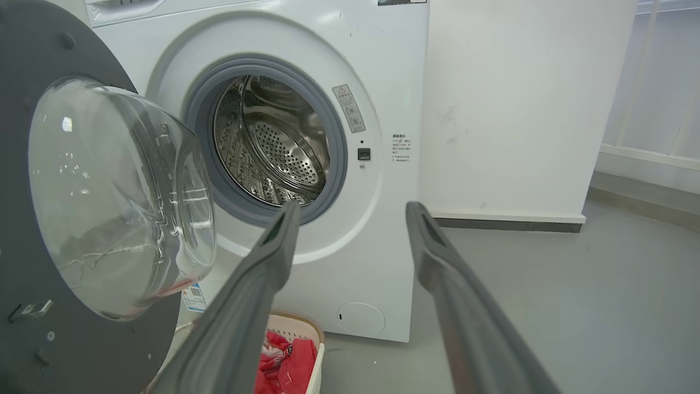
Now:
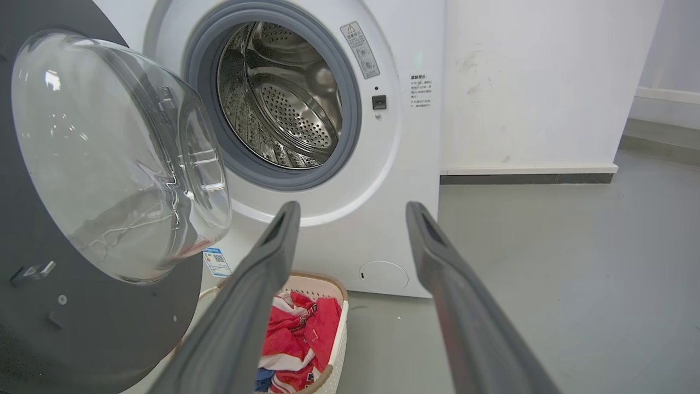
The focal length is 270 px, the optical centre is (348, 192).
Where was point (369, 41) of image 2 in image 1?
[357, 102]
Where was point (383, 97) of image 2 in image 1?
[367, 150]
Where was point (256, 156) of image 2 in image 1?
[244, 191]
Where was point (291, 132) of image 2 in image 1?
[280, 168]
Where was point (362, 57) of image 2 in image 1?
[350, 114]
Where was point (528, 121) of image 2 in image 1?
[502, 171]
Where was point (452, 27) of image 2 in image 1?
[434, 84]
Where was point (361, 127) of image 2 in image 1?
[346, 174]
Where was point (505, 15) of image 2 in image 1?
[481, 77]
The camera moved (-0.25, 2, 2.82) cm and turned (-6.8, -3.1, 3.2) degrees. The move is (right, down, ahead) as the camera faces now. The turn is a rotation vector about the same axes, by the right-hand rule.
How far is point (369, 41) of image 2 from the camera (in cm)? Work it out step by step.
In image 1: (357, 102)
Lens distortion: small
With the camera's turn undone = (357, 102) rotated by (6.8, 3.1, -3.2) degrees = (366, 64)
Disparity in y = 64 - 41 = 23 px
Pixels from centre = 64 - 192 = -128 px
Depth = (focal length · move down - pixels from centre · move ahead) / disparity = (270 · 2 - (-128) · 2.82) / 23 = (540 - (-360.96)) / 23 = 900.96 / 23 = 39.2 cm
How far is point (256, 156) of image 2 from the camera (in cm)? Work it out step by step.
In image 1: (244, 191)
Lens distortion: small
With the camera's turn undone = (244, 191) rotated by (6.8, 3.1, -3.2) degrees = (259, 164)
Disparity in y = 164 - 156 = 8 px, too small to triangulate
Estimated depth ≈ 64.3 cm
